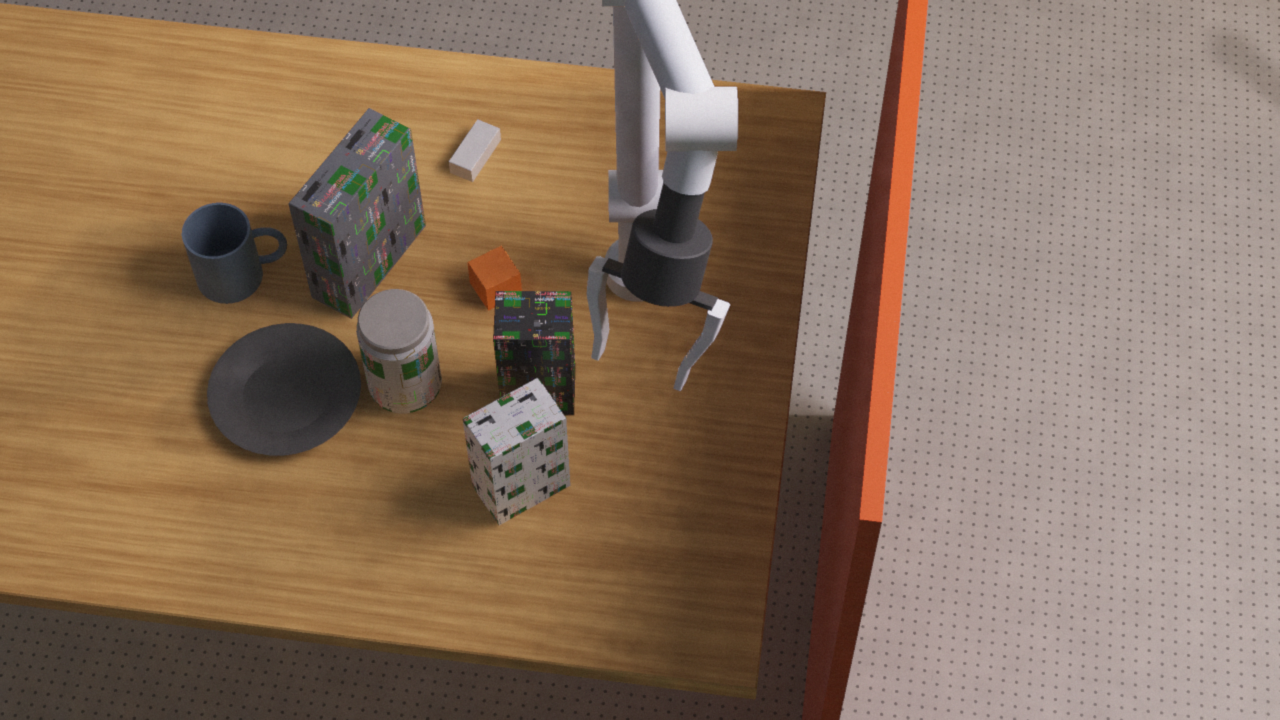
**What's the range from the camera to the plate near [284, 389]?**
That's 2.46 m.

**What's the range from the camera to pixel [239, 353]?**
That's 2.48 m.

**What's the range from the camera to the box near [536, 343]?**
That's 2.31 m.

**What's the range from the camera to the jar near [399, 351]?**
That's 2.33 m.

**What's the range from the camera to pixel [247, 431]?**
That's 2.43 m.

